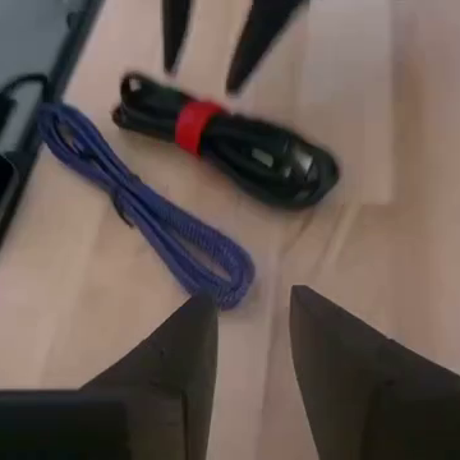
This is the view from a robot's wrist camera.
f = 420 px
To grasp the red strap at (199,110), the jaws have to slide left.
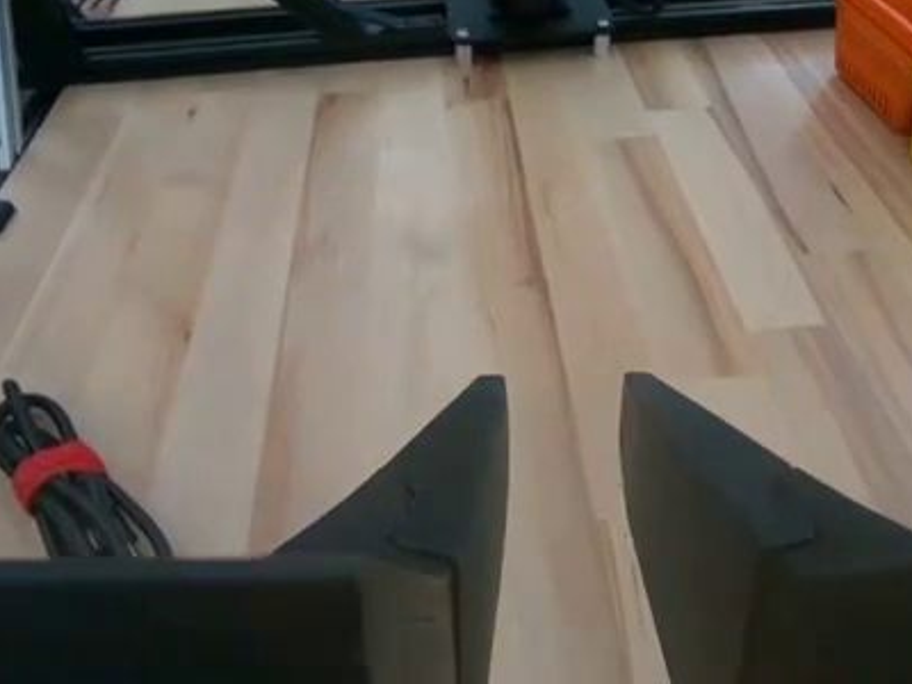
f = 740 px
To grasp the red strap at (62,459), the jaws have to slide left.
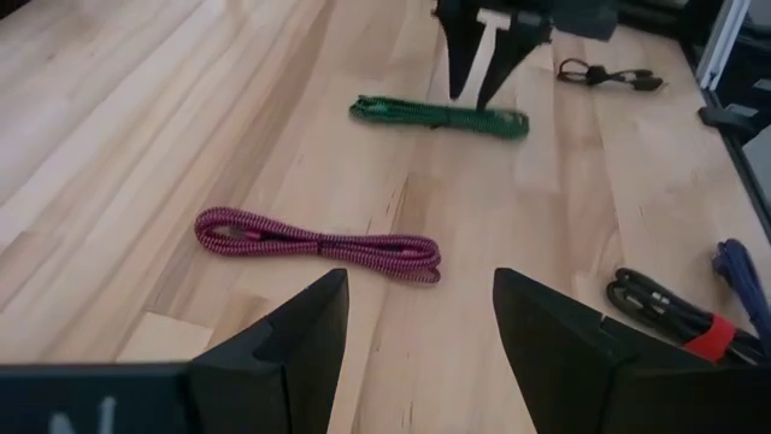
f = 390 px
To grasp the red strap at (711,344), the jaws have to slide right.
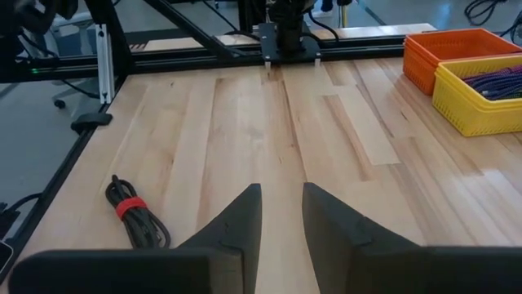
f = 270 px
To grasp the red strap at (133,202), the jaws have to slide left.
